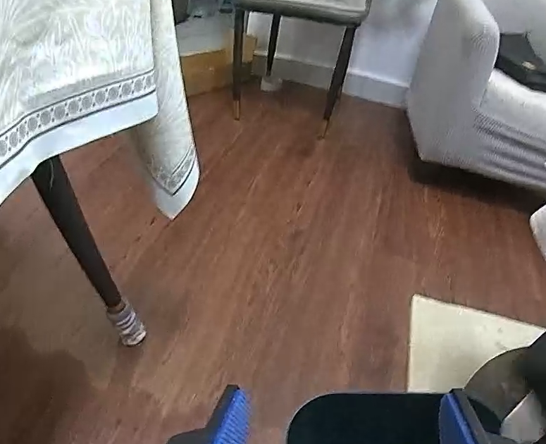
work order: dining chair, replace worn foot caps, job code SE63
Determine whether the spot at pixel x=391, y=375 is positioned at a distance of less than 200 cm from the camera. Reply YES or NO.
YES
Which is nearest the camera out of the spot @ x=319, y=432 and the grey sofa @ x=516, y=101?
the spot @ x=319, y=432
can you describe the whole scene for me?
it's an indoor room seen from above, with a reddish-brown floor and a pale wall at the back. there's a cloth-draped table on the left, a dark-legged chair near the top, and a light grey upholstered seat at the top right. a flat beige piece lies on the floor at the lower right, and parts of the gripper show along the bottom edge.
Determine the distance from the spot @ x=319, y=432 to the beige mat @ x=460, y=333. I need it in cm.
51.3 cm
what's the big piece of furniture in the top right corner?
a light grey sofa or armchair
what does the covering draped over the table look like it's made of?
it looks like it's made of woven fabric.
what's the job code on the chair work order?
the job code is SE63.
